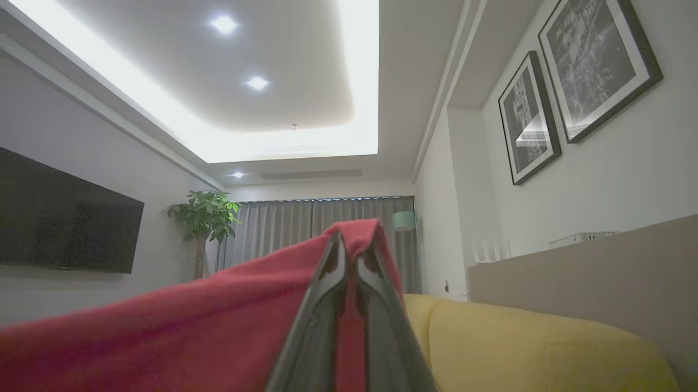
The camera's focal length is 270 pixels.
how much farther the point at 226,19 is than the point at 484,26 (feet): 1.3
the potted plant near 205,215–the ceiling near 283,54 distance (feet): 6.7
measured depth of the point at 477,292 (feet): 5.2
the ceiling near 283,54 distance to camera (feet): 6.9
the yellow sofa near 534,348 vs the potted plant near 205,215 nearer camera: yellow sofa
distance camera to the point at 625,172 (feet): 2.9
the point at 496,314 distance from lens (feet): 2.8
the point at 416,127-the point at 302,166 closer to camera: point at 416,127
